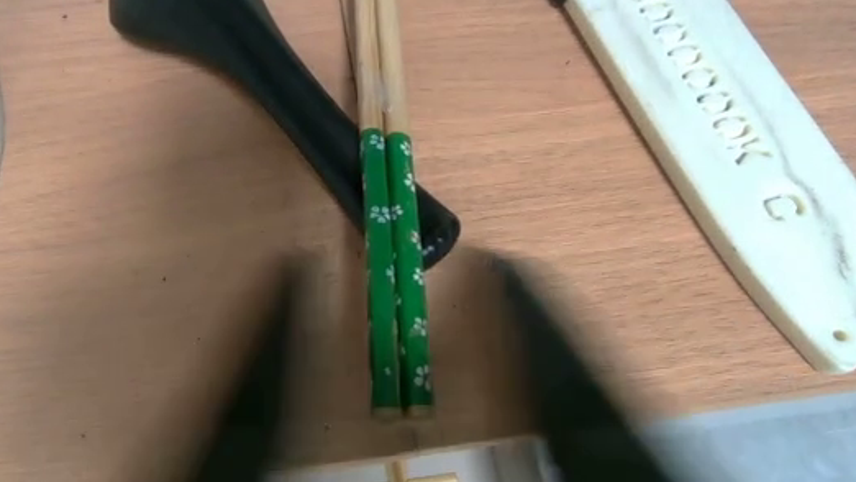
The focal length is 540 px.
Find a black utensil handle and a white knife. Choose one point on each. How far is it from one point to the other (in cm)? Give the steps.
Black utensil handle: pixel (282, 99), depth ≈ 16.0 cm
White knife: pixel (725, 131), depth ≈ 15.8 cm
Gap across the image ≈ 13.2 cm
Depth gap = 16.0 − 15.8 = 0.2 cm
Distance = √(gap across the image² + depth gap²) = √(13.2² + 0.2²) = 13.2 cm
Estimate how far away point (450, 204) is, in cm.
16.8
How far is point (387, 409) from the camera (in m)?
0.113
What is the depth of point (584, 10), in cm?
17.8
